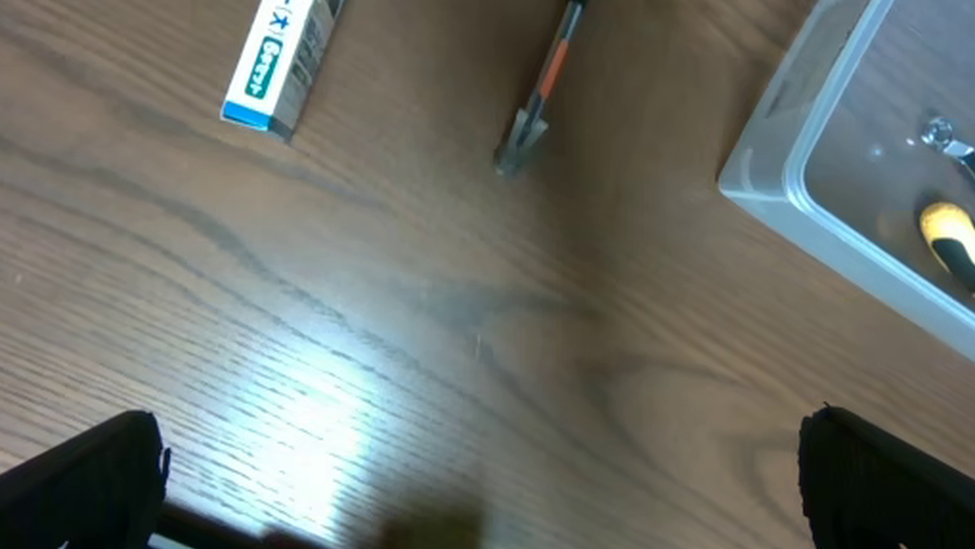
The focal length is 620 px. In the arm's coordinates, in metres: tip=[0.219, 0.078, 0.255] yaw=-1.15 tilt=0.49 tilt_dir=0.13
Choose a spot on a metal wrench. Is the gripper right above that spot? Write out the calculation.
Metal wrench: pixel (941, 140)
Where the gripper would land: (424, 281)
Error right in the picture ~ 0.336 m
Error up in the picture ~ 0.092 m
Picture right, in the arm's axes = (cos(yaw), sin(yaw)) = (cos(-1.15), sin(-1.15)) = (0.408, -0.913)
Picture up, in the arm's axes = (-sin(yaw), cos(yaw)) = (0.913, 0.408)
Move = error right * picture right + error up * picture up = 0.336 * (0.408, -0.913) + 0.092 * (0.913, 0.408) = (0.221, -0.269) m
Goal = tip + move = (0.219, 0.078) + (0.221, -0.269) = (0.440, -0.191) m
Length of the move = sqrt(0.221**2 + (-0.269)**2) = 0.348 m
Lined up (within 0.02 m)? 0.348 >= 0.02, so no
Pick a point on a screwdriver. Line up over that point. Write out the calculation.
Screwdriver: pixel (966, 255)
Where the gripper would land: (424, 281)
Error right in the picture ~ 0.335 m
Error up in the picture ~ 0.018 m
Picture right, in the arm's axes = (cos(yaw), sin(yaw)) = (cos(-1.15), sin(-1.15)) = (0.408, -0.913)
Picture up, in the arm's axes = (-sin(yaw), cos(yaw)) = (0.913, 0.408)
Move = error right * picture right + error up * picture up = 0.335 * (0.408, -0.913) + 0.018 * (0.913, 0.408) = (0.153, -0.299) m
Goal = tip + move = (0.219, 0.078) + (0.153, -0.299) = (0.372, -0.221) m
Length of the move = sqrt(0.153**2 + (-0.299)**2) = 0.336 m
Lined up to begin with (within 0.02 m)? 0.336 >= 0.02, so no
